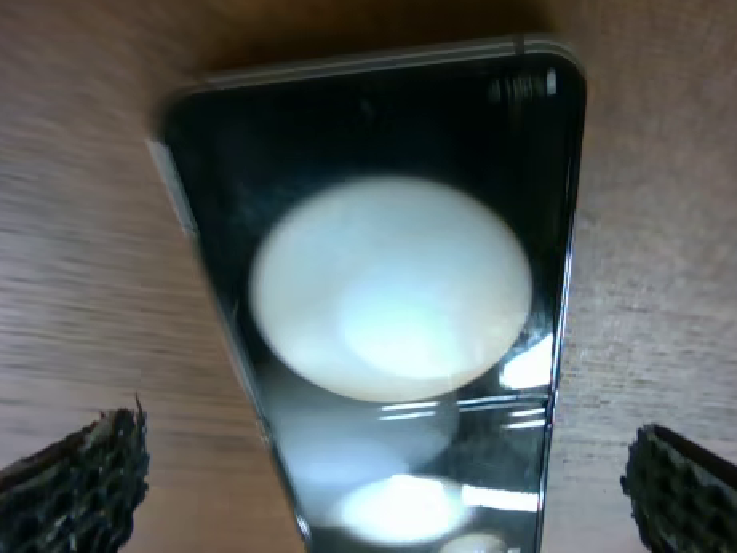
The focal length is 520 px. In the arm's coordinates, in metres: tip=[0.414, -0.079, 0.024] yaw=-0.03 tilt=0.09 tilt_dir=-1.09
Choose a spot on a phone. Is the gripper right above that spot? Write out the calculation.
Phone: pixel (370, 171)
Where the gripper would land: (389, 366)
Offset right in the picture ≈ -0.004 m
Offset up in the picture ≈ 0.045 m
Picture right, in the arm's axes = (cos(yaw), sin(yaw)) = (cos(-0.03), sin(-0.03)) = (1.000, -0.030)
Picture up, in the arm's axes = (-sin(yaw), cos(yaw)) = (0.030, 1.000)
Move = offset right * picture right + offset up * picture up = -0.004 * (1.000, -0.030) + 0.045 * (0.030, 1.000) = (-0.003, 0.045) m
New position = tip + move = (0.414, -0.079) + (-0.003, 0.045) = (0.411, -0.034) m
Length of the move = sqrt((-0.003)^2 + 0.045^2) = 0.045 m
Lined up (within 0.02 m)? 0.045 >= 0.02, so no
